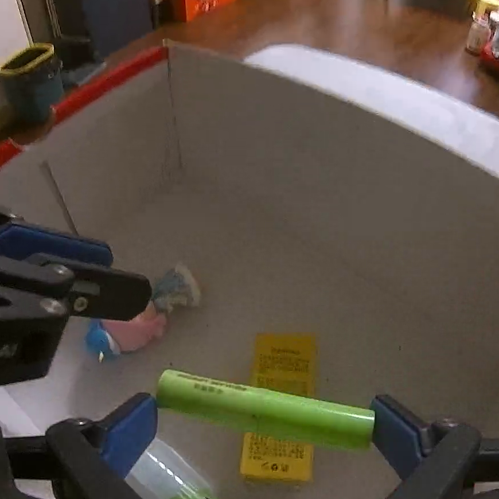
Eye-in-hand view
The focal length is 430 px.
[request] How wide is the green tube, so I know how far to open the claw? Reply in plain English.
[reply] Probably around 1.4 cm.
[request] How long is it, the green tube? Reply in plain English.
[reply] Maybe 7.0 cm.
